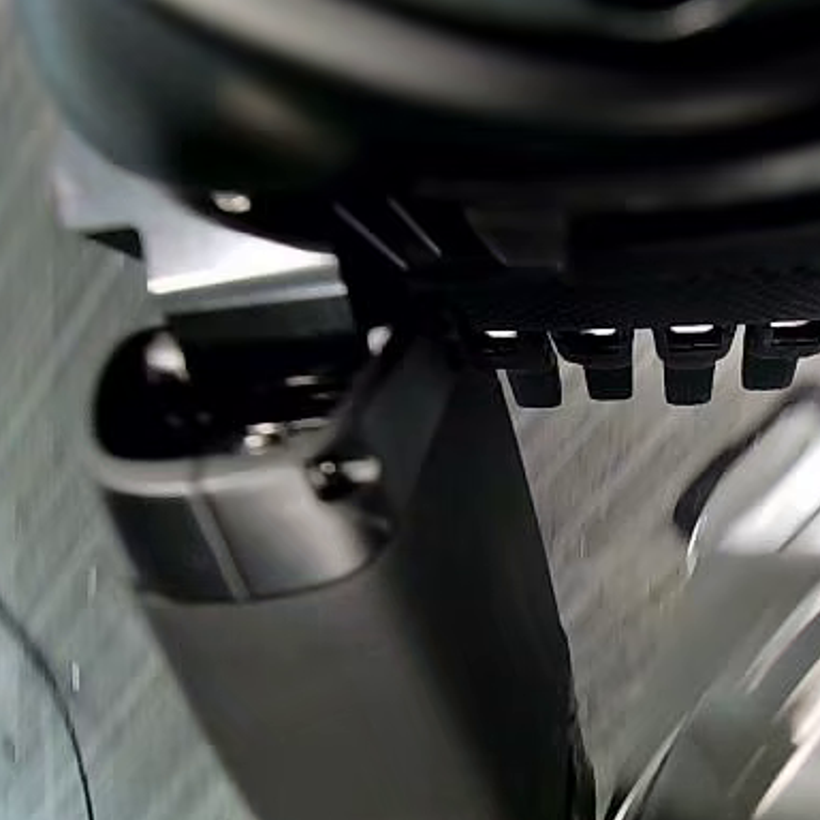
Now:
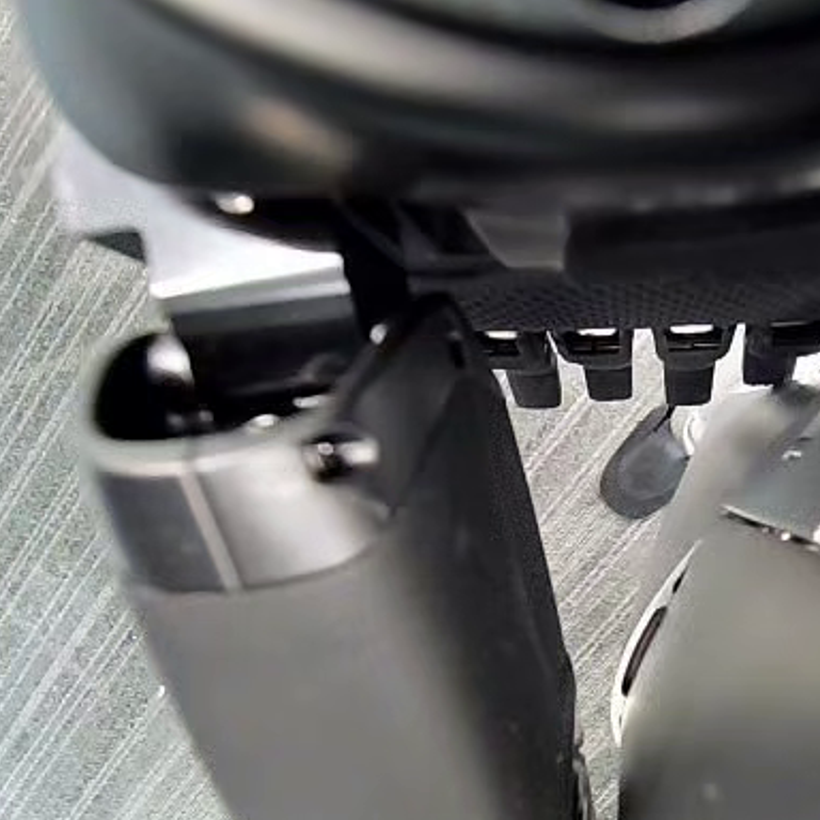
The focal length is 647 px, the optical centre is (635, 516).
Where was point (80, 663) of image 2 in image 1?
hidden
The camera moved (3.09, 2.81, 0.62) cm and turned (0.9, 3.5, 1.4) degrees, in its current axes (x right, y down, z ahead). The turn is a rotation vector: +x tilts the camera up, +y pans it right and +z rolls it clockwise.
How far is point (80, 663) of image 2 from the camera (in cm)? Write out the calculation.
Match in image 1: hidden, so can't triangulate
Estimated depth ≈ 62.8 cm
